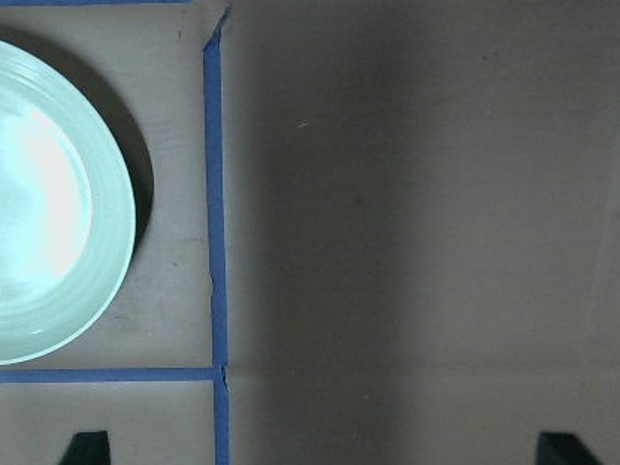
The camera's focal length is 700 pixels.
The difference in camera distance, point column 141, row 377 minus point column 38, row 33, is 8.2 cm.
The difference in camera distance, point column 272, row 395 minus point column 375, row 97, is 6.6 cm.
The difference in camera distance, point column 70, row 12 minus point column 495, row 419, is -11.5 cm.
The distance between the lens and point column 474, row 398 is 48.2 cm.
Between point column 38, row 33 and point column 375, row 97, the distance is 19.4 cm.
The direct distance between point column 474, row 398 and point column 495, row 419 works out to 2.3 cm.
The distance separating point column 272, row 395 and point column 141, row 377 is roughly 8.9 cm.
